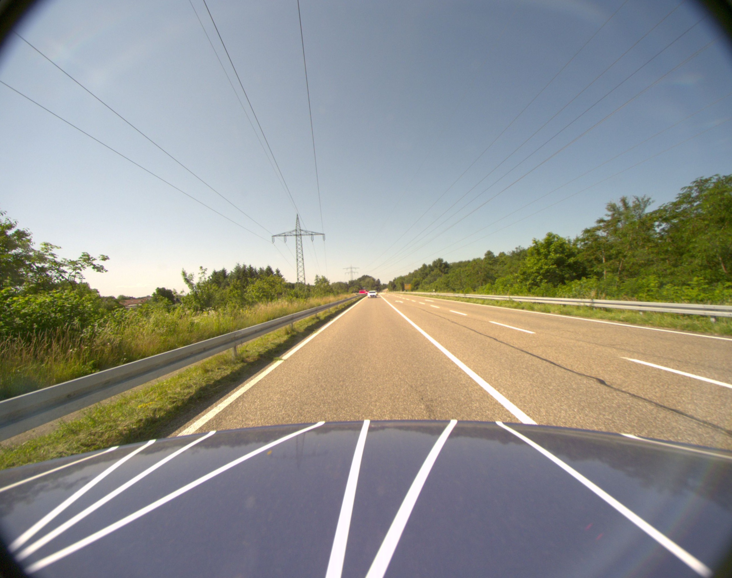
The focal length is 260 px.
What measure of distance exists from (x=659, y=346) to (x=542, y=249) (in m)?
20.0

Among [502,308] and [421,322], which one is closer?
[421,322]

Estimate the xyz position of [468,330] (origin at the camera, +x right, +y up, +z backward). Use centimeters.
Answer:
(381, -145, -969)

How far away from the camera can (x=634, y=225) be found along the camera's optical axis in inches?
712

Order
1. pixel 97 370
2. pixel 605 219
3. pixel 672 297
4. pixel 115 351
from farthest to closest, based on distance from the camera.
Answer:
1. pixel 605 219
2. pixel 672 297
3. pixel 115 351
4. pixel 97 370

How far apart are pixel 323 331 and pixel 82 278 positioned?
10278 millimetres

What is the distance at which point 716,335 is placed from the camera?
698 cm

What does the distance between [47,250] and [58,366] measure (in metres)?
10.1

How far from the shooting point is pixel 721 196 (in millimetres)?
13310

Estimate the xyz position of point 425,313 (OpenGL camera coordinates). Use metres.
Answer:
(3.67, -1.38, -16.17)

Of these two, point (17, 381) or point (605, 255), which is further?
point (605, 255)

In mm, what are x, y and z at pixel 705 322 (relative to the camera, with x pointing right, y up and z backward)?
(10032, -914, -7618)

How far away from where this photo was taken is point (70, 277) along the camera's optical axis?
1033cm

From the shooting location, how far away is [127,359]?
22.4ft

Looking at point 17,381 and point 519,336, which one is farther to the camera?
point 519,336

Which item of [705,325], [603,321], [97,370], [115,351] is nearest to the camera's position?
[97,370]

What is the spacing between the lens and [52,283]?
29.9ft

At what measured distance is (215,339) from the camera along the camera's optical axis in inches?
409

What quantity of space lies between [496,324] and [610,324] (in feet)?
13.3

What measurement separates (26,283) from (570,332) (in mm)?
18093

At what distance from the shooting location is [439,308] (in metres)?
19.6

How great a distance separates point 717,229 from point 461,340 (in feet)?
56.2

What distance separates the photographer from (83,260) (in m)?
10.2
